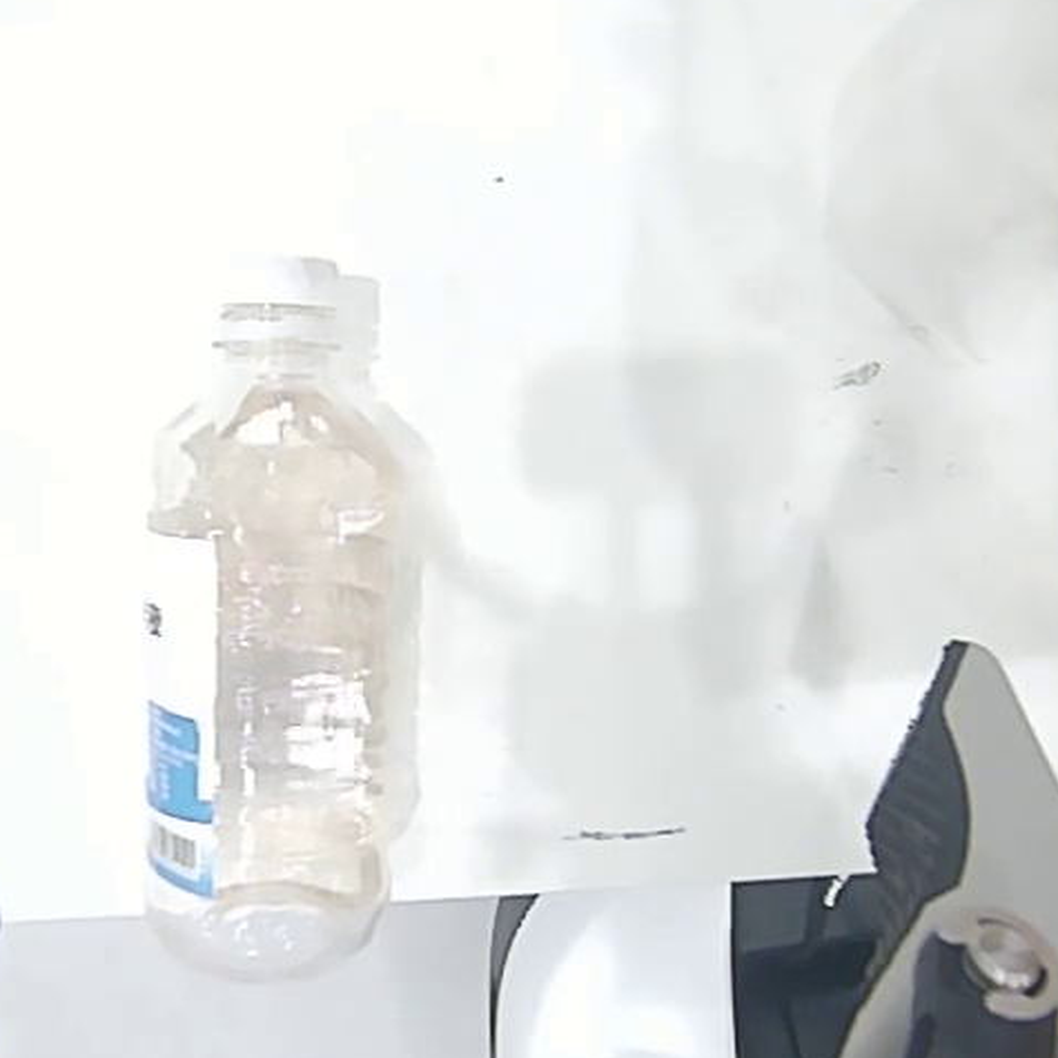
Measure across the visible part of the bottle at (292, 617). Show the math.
True span ≈ 6.8 cm
Endpoints: (145, 619), (393, 617)
Span in the image = √((393 - 145)² + (619 - 617)²) = 248 px
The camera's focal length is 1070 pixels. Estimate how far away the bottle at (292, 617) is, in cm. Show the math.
Distance from the camera = focal length · true span / span in the image = 1070 · 6.8 / 248 = 29.3 cm
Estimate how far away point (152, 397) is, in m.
0.301
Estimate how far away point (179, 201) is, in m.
0.290
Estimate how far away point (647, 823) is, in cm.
31.6
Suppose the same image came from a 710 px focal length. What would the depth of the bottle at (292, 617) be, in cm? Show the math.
Distance from the camera = focal length · true span / span in the image = 710 · 6.8 / 248 = 19.5 cm
